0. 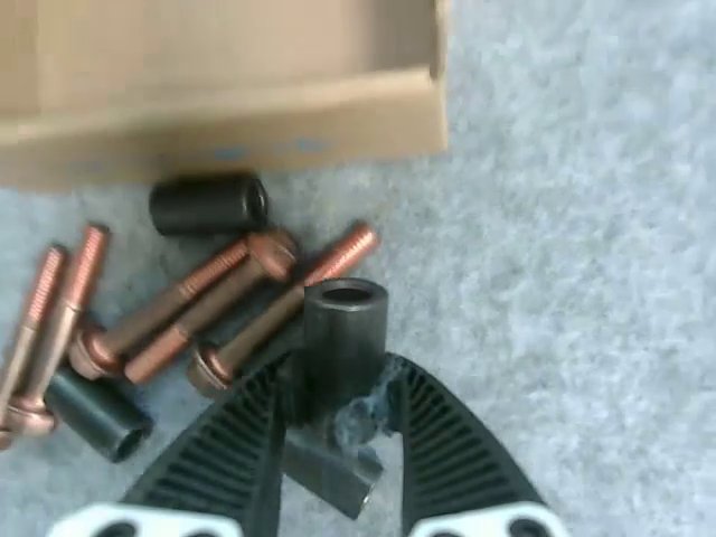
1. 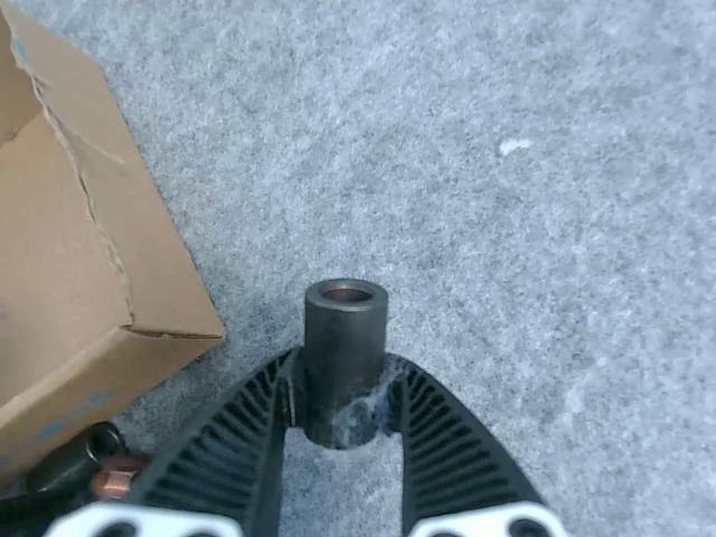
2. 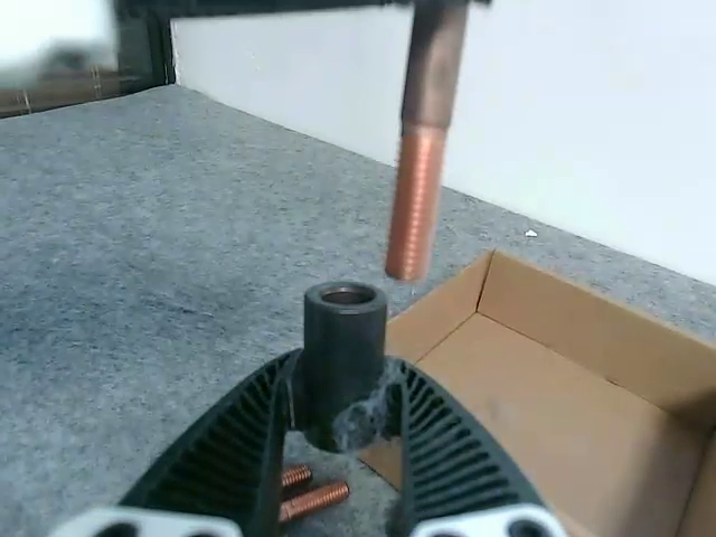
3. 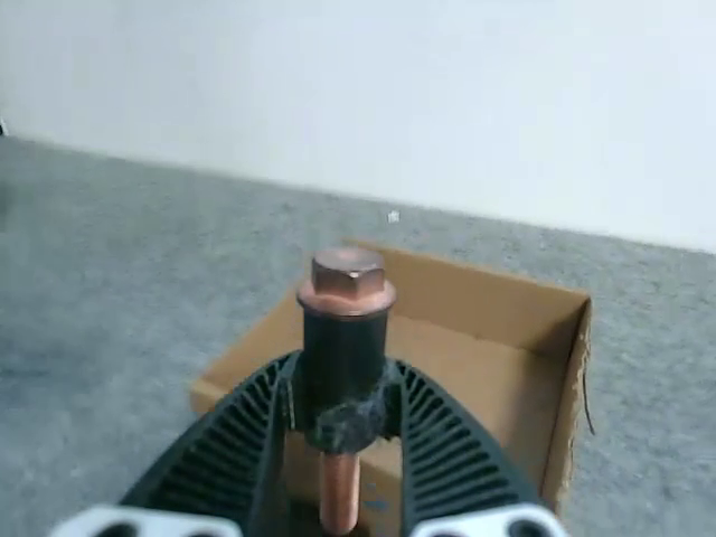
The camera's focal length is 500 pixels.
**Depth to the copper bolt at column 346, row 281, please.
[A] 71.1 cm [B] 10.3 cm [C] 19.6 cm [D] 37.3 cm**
[B]

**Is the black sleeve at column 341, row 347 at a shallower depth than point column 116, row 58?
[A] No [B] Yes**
[B]

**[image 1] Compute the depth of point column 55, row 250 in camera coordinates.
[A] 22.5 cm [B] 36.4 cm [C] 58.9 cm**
[A]

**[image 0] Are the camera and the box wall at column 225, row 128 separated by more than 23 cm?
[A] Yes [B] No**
[B]

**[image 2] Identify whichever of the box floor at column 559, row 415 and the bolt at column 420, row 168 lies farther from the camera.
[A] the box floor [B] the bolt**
[A]

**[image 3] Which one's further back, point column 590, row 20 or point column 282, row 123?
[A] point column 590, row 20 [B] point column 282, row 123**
[B]

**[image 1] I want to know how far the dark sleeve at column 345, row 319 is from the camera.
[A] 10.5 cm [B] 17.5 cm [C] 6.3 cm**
[A]

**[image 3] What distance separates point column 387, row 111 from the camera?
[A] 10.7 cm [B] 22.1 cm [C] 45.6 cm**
[C]

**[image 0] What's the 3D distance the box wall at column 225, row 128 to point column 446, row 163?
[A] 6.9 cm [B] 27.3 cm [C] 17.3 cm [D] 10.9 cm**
[A]

